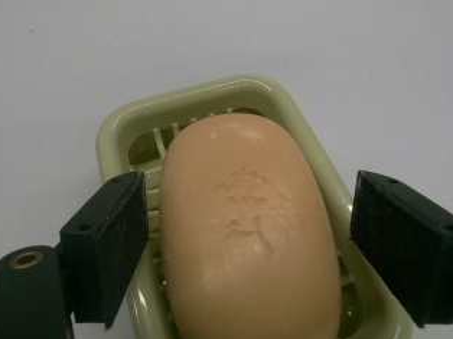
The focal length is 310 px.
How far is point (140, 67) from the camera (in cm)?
18.4
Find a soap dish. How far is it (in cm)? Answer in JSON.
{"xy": [140, 127], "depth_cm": 13.4}
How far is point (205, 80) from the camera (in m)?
0.18
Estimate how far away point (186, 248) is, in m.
0.08
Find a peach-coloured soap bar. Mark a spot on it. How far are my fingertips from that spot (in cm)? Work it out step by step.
Where the fingertips would meet: at (243, 194), depth ~ 11.4 cm
Peach-coloured soap bar: at (251, 270), depth ~ 7.3 cm
Forward = object depth - fingertip depth = 7.3 - 11.4 = -4.1 cm
Right of the fingertips ~ -0.1 cm
Down from the fingertips ~ 1.5 cm
Total distance = sqrt(forward**2 + right**2 + down**2) = sqrt((-4.1)**2 + (-0.1)**2 + 1.5**2) = 4.4 cm
